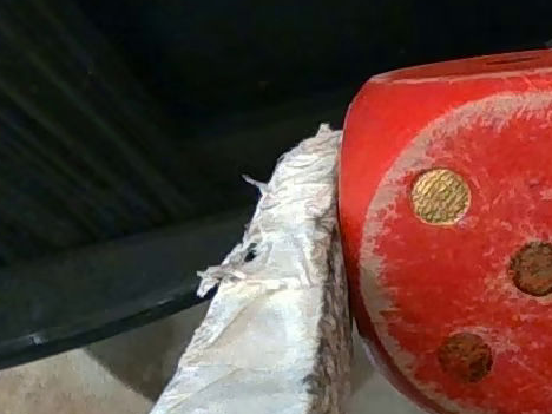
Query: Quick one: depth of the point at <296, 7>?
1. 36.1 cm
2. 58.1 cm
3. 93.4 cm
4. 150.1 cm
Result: 1
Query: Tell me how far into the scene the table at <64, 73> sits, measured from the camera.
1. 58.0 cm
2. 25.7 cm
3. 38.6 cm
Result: 3
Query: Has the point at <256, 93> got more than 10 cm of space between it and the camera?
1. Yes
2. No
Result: 1
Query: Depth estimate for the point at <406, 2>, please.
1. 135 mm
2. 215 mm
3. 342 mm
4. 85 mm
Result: 3
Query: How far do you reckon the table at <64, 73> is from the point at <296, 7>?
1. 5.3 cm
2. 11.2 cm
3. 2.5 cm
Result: 2
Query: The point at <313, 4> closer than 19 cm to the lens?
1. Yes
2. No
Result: 2
